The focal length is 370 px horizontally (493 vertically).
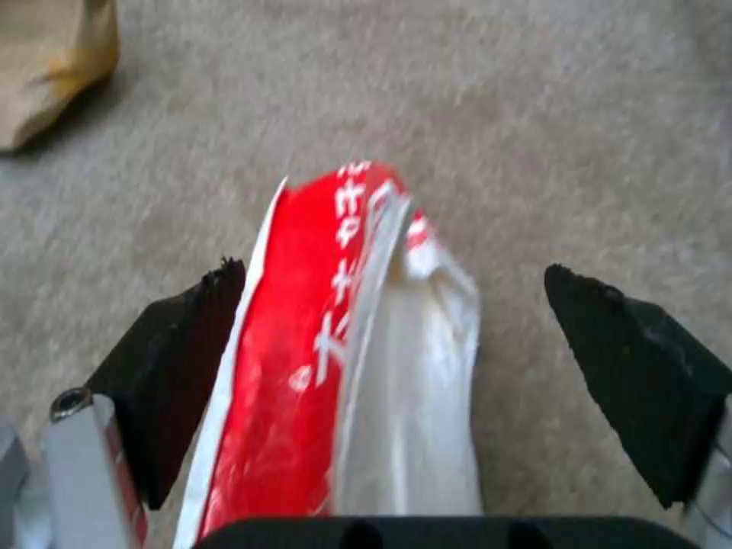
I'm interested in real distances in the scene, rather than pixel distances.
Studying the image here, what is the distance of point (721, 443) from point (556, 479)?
0.214 ft

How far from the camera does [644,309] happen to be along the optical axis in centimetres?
9.1

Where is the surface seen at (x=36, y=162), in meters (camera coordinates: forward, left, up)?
(0.221, 0.198, 0.051)

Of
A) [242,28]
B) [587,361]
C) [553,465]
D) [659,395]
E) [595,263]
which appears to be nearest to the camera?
[659,395]

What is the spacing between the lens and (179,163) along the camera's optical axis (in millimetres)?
213

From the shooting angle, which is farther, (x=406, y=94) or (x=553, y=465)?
(x=406, y=94)

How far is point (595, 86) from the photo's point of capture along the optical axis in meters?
0.225

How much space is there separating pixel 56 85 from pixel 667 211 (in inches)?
13.03

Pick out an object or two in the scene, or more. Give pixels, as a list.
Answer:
- packet (336,342)

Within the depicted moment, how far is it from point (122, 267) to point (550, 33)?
28.5 centimetres

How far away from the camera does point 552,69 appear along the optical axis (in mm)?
235

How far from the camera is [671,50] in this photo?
0.778 ft

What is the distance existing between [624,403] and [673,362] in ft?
0.054

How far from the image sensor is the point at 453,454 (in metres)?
0.132

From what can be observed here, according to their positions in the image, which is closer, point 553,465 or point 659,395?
point 659,395

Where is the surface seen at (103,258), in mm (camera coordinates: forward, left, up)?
(184, 132, 6)

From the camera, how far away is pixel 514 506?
12.7 cm

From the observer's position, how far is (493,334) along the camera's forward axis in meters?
0.155
